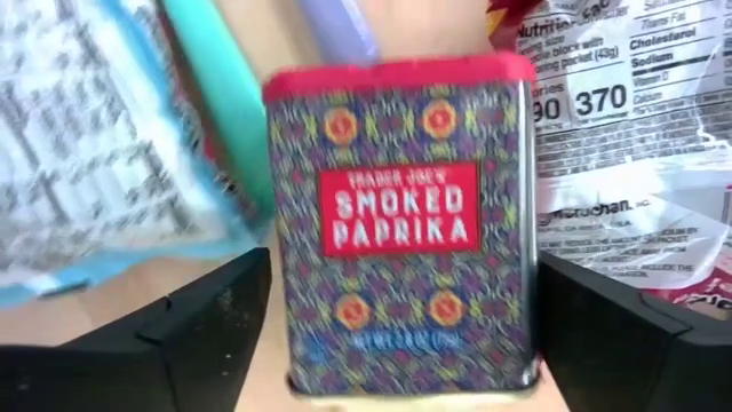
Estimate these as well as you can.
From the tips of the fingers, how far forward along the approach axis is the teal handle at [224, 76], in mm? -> 33
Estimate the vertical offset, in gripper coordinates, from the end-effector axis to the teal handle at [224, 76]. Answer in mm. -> 52 up
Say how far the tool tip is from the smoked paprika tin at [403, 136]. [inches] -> 1.7
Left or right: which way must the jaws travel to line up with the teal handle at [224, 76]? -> left
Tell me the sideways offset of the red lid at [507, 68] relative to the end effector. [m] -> 0.019 right
